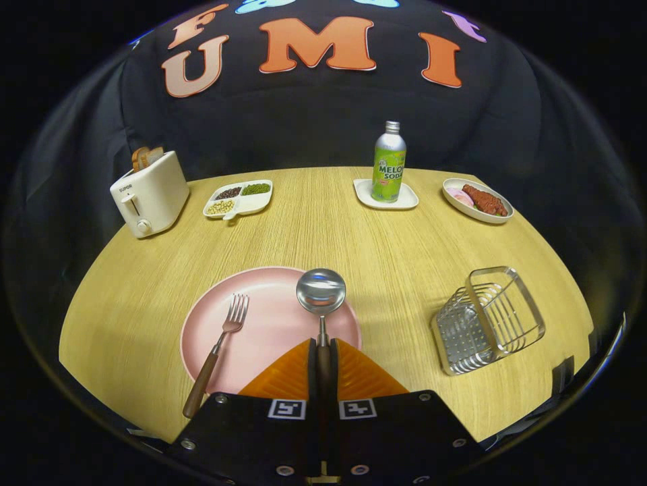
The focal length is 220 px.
camera to the wooden table near column 319, row 223 distance pls
Answer: approximately 405 mm
The melon soda bottle near column 389, row 167 or the fork near column 218, row 352, which one's closer?
Answer: the fork
Compared to the toaster near column 151, row 194, how much farther from the lens is the point at column 328, row 148?
Answer: approximately 324 mm
Depth of the pink plate near column 264, row 330 from the viewer?
Answer: approximately 231 mm
Give the depth of the point at column 397, row 303 relative to the camera.
Answer: approximately 259 mm
Not the pixel distance, the real one: how far is the fork near column 218, row 352 from the spoon near column 321, row 297?
Answer: approximately 145 mm
Next: the spoon near column 321, row 297 or the point at column 309, row 88, which is closer to the camera?
Answer: the spoon near column 321, row 297
